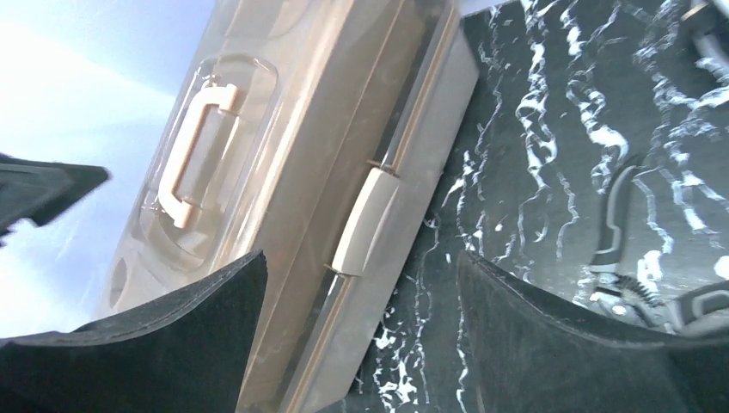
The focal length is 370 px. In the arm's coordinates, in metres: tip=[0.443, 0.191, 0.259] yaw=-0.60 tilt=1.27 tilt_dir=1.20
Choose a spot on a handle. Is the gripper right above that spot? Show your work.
Handle: at (615, 202)
Where the gripper would land: (520, 298)
Offset right in the picture ≈ 0.088 m
Offset up in the picture ≈ 0.073 m
Picture right, in the arm's axes = (cos(yaw), sin(yaw)) = (cos(-0.60), sin(-0.60)) = (0.825, -0.565)
Picture up, in the arm's axes = (-sin(yaw), cos(yaw)) = (0.565, 0.825)
Move = offset right × picture right + offset up × picture up = 0.088 × (0.825, -0.565) + 0.073 × (0.565, 0.825) = (0.114, 0.011) m
Target = tip + move = (0.443, 0.191) + (0.114, 0.011) = (0.557, 0.202) m
Distance to move = √(0.114² + 0.011²) = 0.115 m
Lined up (within 0.02 m)? 0.115 ≥ 0.02, so no
